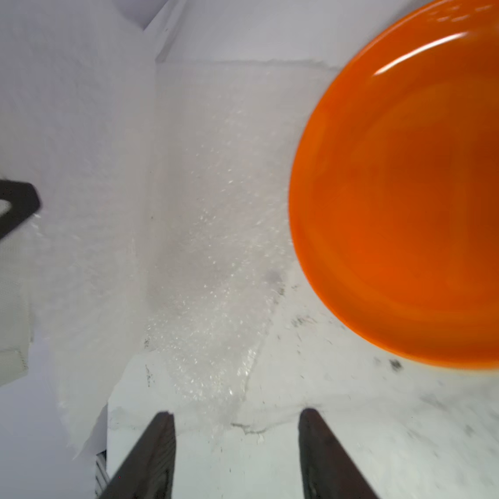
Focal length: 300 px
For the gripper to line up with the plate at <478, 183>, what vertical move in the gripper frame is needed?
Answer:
5.8 cm up
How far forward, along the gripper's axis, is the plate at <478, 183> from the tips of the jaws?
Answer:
7.1 cm
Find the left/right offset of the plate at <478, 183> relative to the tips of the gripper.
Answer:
10.8 cm right
